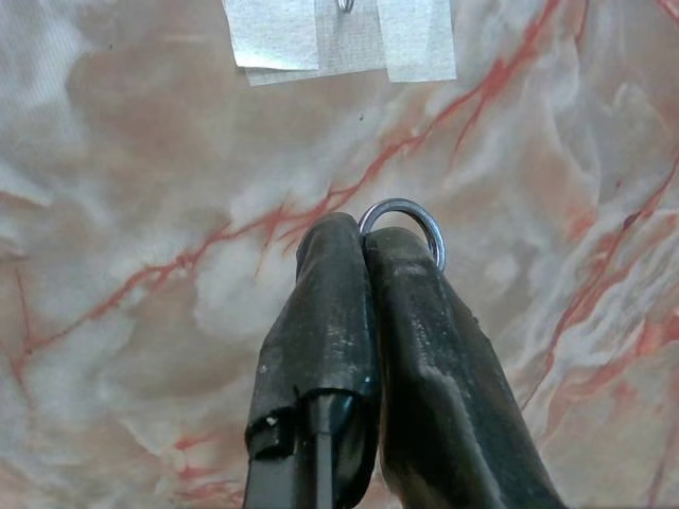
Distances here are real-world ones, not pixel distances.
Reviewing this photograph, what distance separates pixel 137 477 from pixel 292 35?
9.46 inches

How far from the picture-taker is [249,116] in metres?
0.18

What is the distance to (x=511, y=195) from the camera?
0.24 metres

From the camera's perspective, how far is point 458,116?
0.21m

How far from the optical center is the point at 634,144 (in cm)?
25.6

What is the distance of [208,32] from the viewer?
0.547 ft

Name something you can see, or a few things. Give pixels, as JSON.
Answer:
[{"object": "metal key ring", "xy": [405, 222]}]

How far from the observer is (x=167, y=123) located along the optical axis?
0.17 meters

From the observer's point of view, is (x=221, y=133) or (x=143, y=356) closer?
(x=221, y=133)

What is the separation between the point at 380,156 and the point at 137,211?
115 millimetres

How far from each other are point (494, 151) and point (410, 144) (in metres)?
0.05

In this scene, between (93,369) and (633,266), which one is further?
(633,266)

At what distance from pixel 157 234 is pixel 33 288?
5.6 centimetres

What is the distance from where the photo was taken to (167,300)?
204mm

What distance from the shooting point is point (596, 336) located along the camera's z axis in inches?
12.35

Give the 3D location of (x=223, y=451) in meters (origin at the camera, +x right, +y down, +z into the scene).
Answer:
(-0.067, 0.116, 0.246)

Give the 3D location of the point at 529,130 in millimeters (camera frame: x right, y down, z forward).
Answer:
(104, -65, 230)

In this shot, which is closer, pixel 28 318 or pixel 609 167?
pixel 28 318
